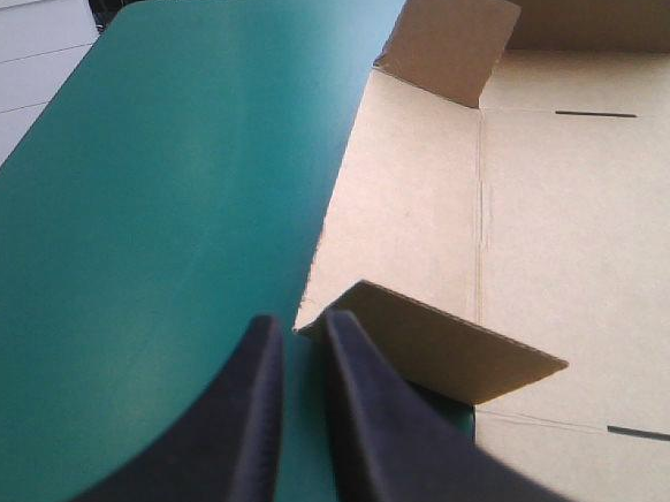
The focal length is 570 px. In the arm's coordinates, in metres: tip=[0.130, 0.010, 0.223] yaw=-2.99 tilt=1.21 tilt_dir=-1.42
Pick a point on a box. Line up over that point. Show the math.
Box: at (502, 198)
Spot straight below the gripper: below the picture
Error right in the picture ≈ 0.138 m
Error up in the picture ≈ 0.223 m
Picture right, in the arm's axes = (cos(yaw), sin(yaw)) = (cos(-2.99), sin(-2.99)) = (-0.989, -0.151)
Picture up, in the arm's axes = (-sin(yaw), cos(yaw)) = (0.151, -0.989)
Move = error right × picture right + error up × picture up = 0.138 × (-0.989, -0.151) + 0.223 × (0.151, -0.989) = (-0.103, -0.241) m
Goal = tip + move = (0.130, 0.010) + (-0.103, -0.241) = (0.027, -0.231) m
Length of the move = √((-0.103)² + (-0.241)²) = 0.262 m
Lined up to begin with (within 0.02 m)? 0.262 ≥ 0.02, so no
